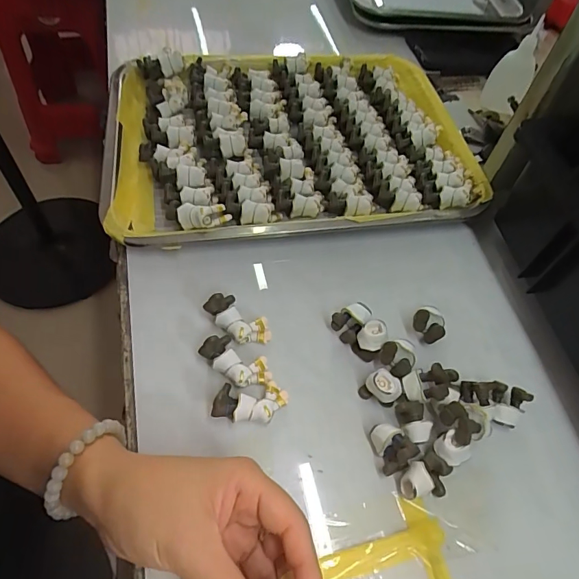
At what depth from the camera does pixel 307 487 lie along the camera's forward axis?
0.894ft

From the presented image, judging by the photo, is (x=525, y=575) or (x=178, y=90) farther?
(x=178, y=90)

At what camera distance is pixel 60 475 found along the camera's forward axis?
0.229 metres

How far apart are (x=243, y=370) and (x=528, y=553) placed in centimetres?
20.8

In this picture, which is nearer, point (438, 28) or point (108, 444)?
point (108, 444)

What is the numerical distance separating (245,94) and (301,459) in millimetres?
367

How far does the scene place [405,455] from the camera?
0.874ft

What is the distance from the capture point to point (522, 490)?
0.280m

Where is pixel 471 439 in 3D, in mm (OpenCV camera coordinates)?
(116, 96, 274)

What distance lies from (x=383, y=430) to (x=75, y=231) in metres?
1.374

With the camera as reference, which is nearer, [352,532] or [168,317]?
[352,532]

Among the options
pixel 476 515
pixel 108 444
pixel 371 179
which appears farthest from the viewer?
pixel 371 179

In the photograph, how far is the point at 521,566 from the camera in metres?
0.258

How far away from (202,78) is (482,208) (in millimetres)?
334

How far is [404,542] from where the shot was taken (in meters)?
0.258

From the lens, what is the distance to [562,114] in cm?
32.8

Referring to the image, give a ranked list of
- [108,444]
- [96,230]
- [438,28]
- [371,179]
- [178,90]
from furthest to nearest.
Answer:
[96,230] > [438,28] > [178,90] > [371,179] > [108,444]

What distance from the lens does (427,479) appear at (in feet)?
0.859

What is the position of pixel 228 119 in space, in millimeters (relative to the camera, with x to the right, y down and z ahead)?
(-61, -170, 431)

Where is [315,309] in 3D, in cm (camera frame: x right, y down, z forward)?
(2.1, 1.6, 34.6)

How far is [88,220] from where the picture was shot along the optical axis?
141.1 cm

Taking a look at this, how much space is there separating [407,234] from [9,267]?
160.3 centimetres

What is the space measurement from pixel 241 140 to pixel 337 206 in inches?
4.71
